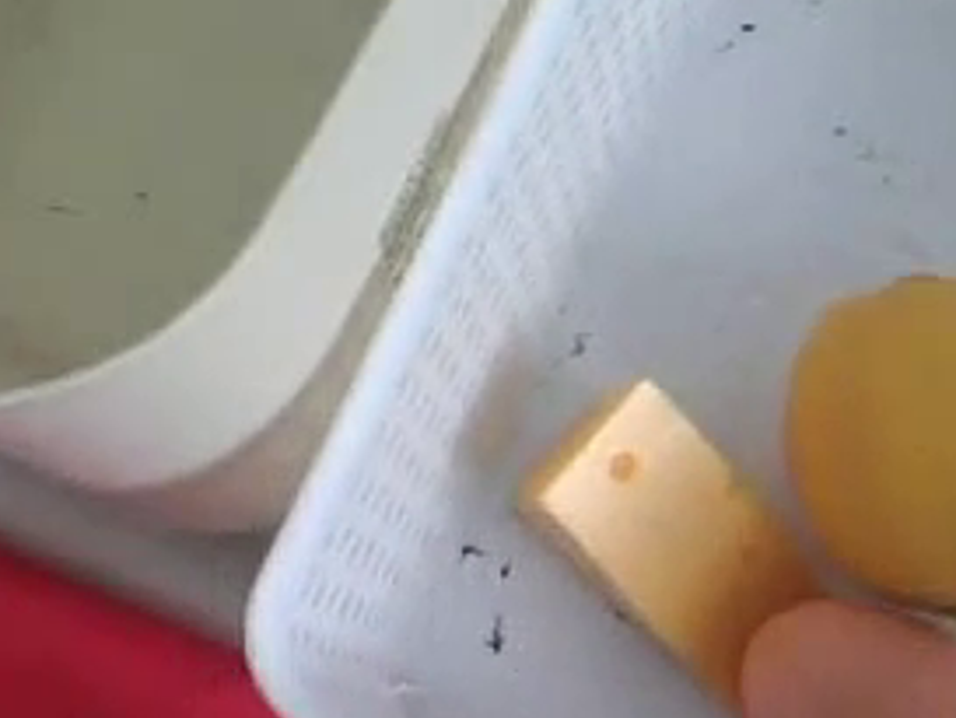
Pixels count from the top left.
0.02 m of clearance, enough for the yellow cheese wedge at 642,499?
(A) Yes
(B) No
B
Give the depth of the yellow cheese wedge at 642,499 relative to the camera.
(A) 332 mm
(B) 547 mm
A
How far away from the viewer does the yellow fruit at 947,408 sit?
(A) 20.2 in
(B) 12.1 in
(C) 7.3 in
B
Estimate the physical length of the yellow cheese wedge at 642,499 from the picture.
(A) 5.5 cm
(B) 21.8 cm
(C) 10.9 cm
A
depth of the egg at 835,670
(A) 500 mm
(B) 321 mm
B
